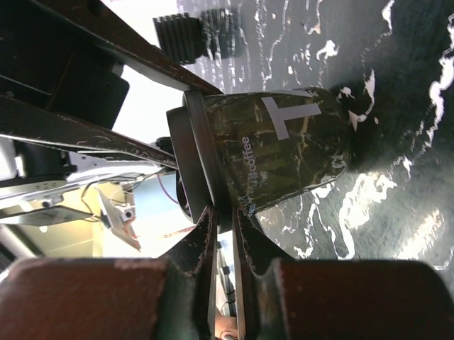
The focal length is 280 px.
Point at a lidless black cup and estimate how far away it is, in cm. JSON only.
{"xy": [270, 146], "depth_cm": 14.4}
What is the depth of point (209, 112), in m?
0.142
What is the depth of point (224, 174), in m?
0.136
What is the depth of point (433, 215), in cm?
13.0
